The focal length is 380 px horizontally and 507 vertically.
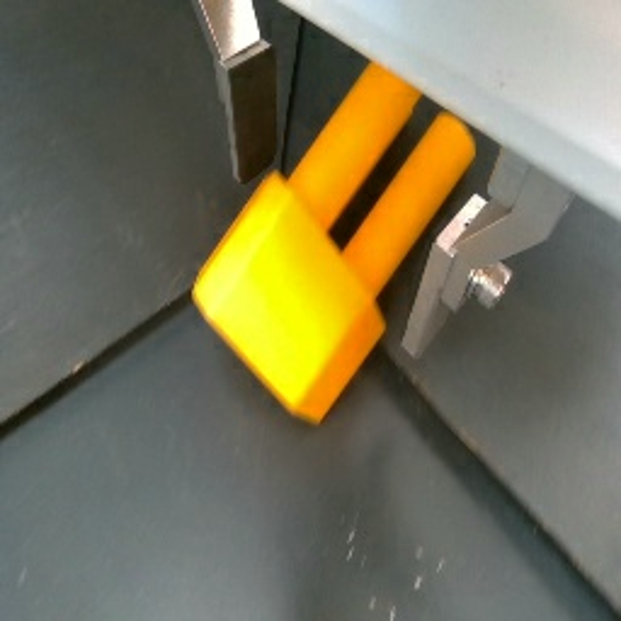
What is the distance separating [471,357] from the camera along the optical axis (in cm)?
14.8

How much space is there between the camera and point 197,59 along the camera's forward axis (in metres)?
0.176

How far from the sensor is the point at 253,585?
0.424 ft

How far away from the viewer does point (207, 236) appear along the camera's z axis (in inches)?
7.21

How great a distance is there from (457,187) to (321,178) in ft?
0.209

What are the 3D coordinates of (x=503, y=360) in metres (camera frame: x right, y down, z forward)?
(0.076, 0.013, 0.142)

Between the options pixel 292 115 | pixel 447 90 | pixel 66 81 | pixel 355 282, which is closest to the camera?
pixel 447 90

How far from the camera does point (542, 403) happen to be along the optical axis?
13.5 cm

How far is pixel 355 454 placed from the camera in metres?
0.153

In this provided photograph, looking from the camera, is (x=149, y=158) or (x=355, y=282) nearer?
(x=355, y=282)

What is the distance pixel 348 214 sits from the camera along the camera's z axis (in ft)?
0.583

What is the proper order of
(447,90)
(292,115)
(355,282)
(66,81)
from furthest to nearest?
(292,115) > (66,81) > (355,282) > (447,90)

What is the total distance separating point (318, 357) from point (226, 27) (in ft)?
0.311

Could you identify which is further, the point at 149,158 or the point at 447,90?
the point at 149,158

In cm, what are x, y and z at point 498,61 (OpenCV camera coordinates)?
(3.2, -3.1, 6.2)

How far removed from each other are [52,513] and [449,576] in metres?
0.145

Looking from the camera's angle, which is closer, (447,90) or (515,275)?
(447,90)

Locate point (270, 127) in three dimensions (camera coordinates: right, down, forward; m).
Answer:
(-0.014, -0.059, 0.160)

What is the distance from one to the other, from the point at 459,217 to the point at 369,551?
92 mm

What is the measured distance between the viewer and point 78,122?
0.501 feet

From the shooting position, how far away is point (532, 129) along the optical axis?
0.062 meters

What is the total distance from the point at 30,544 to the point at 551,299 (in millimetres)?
197

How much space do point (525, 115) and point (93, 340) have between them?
16.3 centimetres
